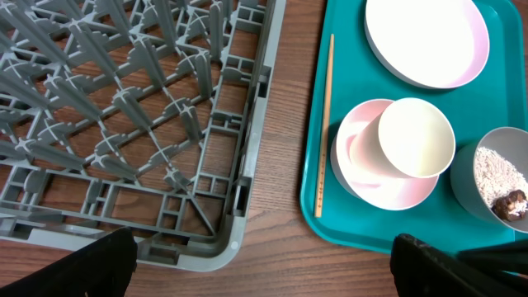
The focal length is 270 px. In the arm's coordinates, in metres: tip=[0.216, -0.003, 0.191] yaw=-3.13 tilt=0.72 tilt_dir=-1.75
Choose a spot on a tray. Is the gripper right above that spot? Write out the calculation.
Tray: at (483, 106)
Spot straight below the gripper: (240, 230)
Offset right in the image ~ 0.344 m
Offset up in the image ~ 0.164 m
Image right, in the arm's axes = (cos(yaw), sin(yaw)) = (cos(-3.13), sin(-3.13)) = (-1.000, -0.012)
Image up, in the arm's axes = (-sin(yaw), cos(yaw)) = (0.012, -1.000)
Move = offset right * image right + offset up * image up = 0.344 * (-1.000, -0.012) + 0.164 * (0.012, -1.000) = (-0.342, -0.168) m
Target = tip + move = (0.216, -0.003) + (-0.342, -0.168) = (-0.126, -0.171) m
Distance to move = sqrt((-0.342)**2 + (-0.168)**2) = 0.381 m
Lined up (within 0.02 m)? 0.381 >= 0.02, so no
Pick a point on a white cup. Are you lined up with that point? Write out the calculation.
White cup: at (402, 148)
Spot straight below the gripper: (240, 230)
Offset right in the image ~ 0.143 m
Offset up in the image ~ 0.070 m
Image right, in the arm's axes = (cos(yaw), sin(yaw)) = (cos(-3.13), sin(-3.13)) = (-1.000, -0.012)
Image up, in the arm's axes = (-sin(yaw), cos(yaw)) = (0.012, -1.000)
Move = offset right * image right + offset up * image up = 0.143 * (-1.000, -0.012) + 0.070 * (0.012, -1.000) = (-0.142, -0.072) m
Target = tip + move = (0.216, -0.003) + (-0.142, -0.072) = (0.074, -0.075) m
Distance to move = sqrt((-0.142)**2 + (-0.072)**2) = 0.159 m
Lined up (within 0.02 m)? 0.159 >= 0.02, so no
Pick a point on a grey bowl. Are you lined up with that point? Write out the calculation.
Grey bowl: at (505, 140)
Spot straight below the gripper: (240, 230)
Offset right in the image ~ 0.329 m
Offset up in the image ~ 0.105 m
Image right, in the arm's axes = (cos(yaw), sin(yaw)) = (cos(-3.13), sin(-3.13)) = (-1.000, -0.012)
Image up, in the arm's axes = (-sin(yaw), cos(yaw)) = (0.012, -1.000)
Move = offset right * image right + offset up * image up = 0.329 * (-1.000, -0.012) + 0.105 * (0.012, -1.000) = (-0.328, -0.109) m
Target = tip + move = (0.216, -0.003) + (-0.328, -0.109) = (-0.112, -0.112) m
Distance to move = sqrt((-0.328)**2 + (-0.109)**2) = 0.346 m
Lined up (within 0.02 m)? 0.346 >= 0.02, so no
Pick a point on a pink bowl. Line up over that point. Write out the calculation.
Pink bowl: at (397, 194)
Spot straight below the gripper: (240, 230)
Offset right in the image ~ 0.171 m
Offset up in the image ~ 0.035 m
Image right, in the arm's axes = (cos(yaw), sin(yaw)) = (cos(-3.13), sin(-3.13)) = (-1.000, -0.012)
Image up, in the arm's axes = (-sin(yaw), cos(yaw)) = (0.012, -1.000)
Move = offset right * image right + offset up * image up = 0.171 * (-1.000, -0.012) + 0.035 * (0.012, -1.000) = (-0.171, -0.037) m
Target = tip + move = (0.216, -0.003) + (-0.171, -0.037) = (0.045, -0.040) m
Distance to move = sqrt((-0.171)**2 + (-0.037)**2) = 0.175 m
Lined up to begin with (within 0.02 m)? 0.175 >= 0.02, so no
